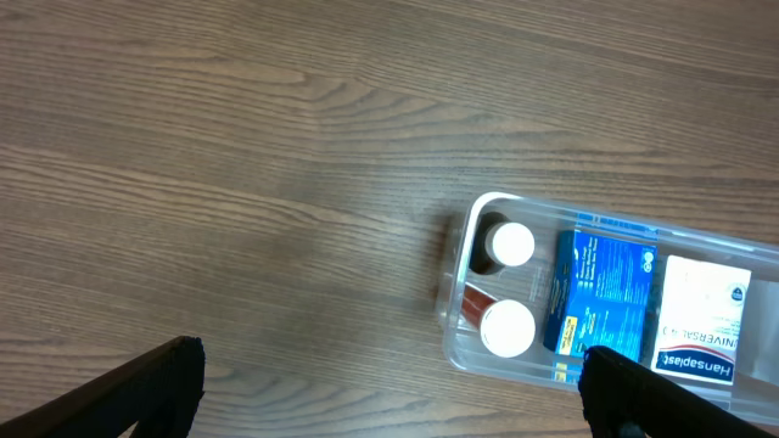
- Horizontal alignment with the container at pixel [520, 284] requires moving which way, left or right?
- Right.
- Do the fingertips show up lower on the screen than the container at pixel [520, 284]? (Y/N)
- Y.
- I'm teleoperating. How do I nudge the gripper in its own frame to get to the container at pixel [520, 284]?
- Right by 5.0 in / down by 6.0 in / forward by 9.8 in.
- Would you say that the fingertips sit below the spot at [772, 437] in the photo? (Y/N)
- N.
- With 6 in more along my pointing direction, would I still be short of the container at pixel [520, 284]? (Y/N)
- Y.
